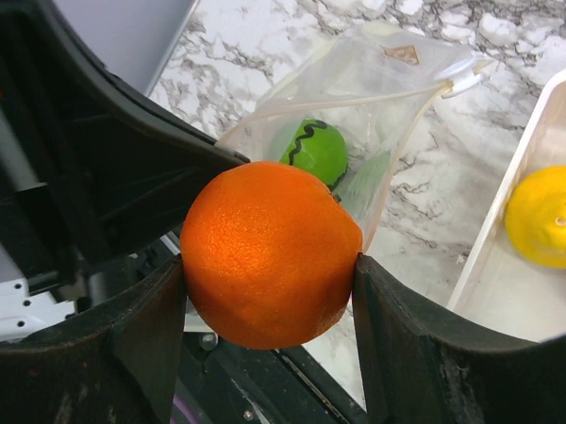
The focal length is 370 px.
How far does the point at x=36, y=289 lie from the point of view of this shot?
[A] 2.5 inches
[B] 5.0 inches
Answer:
[B]
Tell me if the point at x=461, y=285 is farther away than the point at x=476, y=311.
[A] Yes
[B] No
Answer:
[B]
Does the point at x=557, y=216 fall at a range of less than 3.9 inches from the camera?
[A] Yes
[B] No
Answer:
[B]
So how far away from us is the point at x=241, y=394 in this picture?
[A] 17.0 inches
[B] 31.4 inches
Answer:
[A]
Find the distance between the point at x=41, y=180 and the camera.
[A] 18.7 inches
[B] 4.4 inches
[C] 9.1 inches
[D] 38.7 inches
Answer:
[B]
